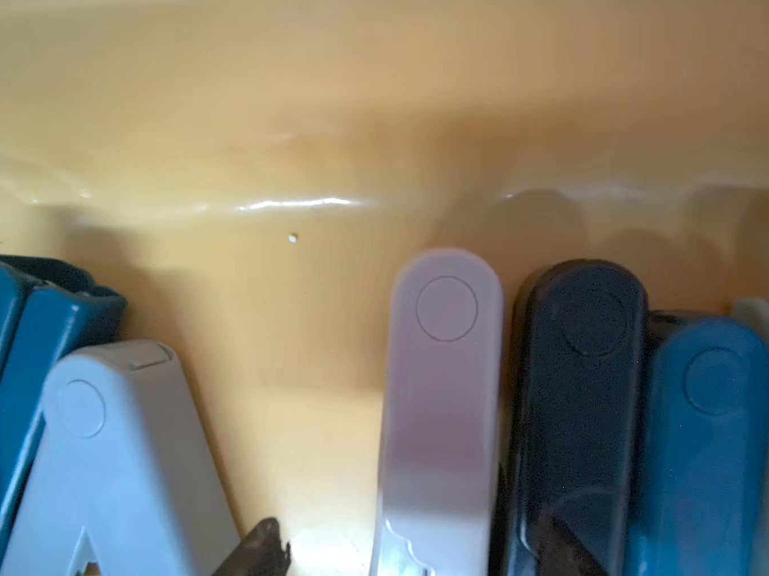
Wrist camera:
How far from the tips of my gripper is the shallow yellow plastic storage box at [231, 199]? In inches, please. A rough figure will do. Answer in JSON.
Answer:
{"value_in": 4}
